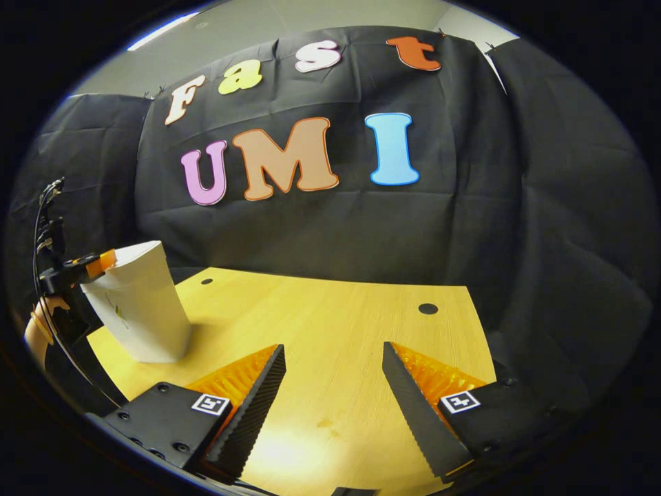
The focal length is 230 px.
Input: What distance separates the wooden table at pixel (321, 310) from the camera?
1. 133.9 centimeters
2. 60.9 centimeters
Output: 2
Input: how much behind the bin at pixel (138, 310) is the surface at (479, 180)
1. 41.2 centimeters
2. 19.7 centimeters
3. 85.9 centimeters
Output: 1
Input: Hey, which is nearer the camera, the surface at (469, 317) or the surface at (211, 404)?
1. the surface at (211, 404)
2. the surface at (469, 317)
Output: 1
